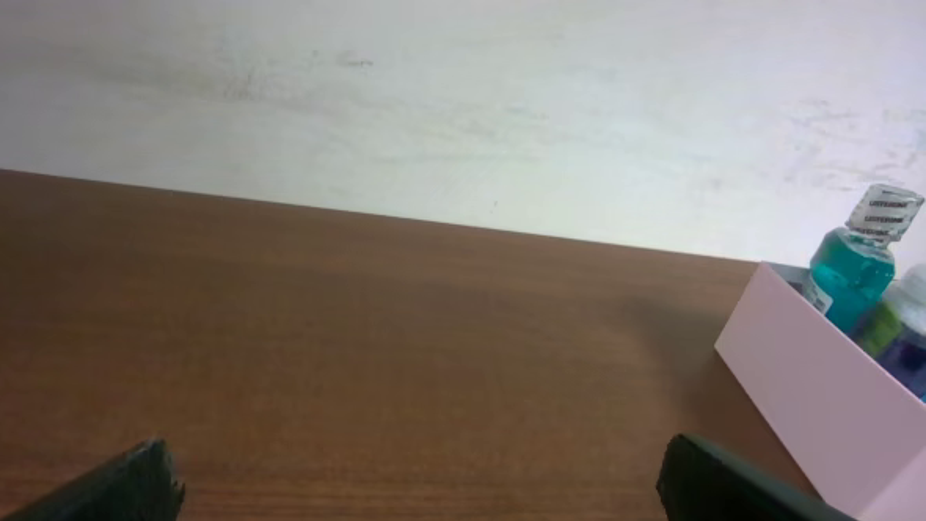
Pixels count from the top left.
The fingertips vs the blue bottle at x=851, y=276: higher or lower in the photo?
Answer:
Lower.
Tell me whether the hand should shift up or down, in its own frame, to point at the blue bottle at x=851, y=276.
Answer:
Down.
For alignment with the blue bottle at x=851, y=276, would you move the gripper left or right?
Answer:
Right.
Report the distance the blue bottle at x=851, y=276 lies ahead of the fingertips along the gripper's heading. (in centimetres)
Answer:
26.3 cm.
